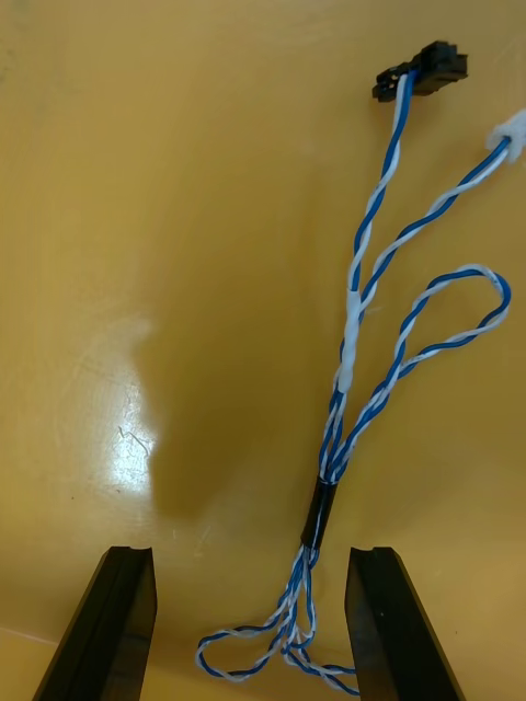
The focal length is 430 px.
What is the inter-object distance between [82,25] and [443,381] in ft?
0.332

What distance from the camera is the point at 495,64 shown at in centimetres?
7.5

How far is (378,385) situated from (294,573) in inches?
2.35

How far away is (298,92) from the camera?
0.260ft

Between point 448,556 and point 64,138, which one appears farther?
point 448,556

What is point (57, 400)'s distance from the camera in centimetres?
10.6

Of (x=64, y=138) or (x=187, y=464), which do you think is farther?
(x=187, y=464)

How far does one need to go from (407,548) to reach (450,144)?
9.9 centimetres

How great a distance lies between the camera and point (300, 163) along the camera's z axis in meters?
0.083

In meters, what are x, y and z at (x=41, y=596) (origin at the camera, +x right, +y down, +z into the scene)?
(-0.065, 0.076, 0.131)

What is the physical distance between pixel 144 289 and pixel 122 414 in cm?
3.2

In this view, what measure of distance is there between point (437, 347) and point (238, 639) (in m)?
0.108

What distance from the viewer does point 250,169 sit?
0.084 metres

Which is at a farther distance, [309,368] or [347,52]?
[309,368]

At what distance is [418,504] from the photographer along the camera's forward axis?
0.110 m

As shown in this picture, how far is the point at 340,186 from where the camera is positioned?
8.4cm

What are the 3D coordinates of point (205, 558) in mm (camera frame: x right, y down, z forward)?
(-14, 59, 122)

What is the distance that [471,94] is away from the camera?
0.077 meters

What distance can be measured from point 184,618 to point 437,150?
141 mm

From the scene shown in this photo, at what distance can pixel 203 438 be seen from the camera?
0.353ft

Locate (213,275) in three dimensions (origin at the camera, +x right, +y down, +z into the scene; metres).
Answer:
(-0.009, -0.016, 0.093)
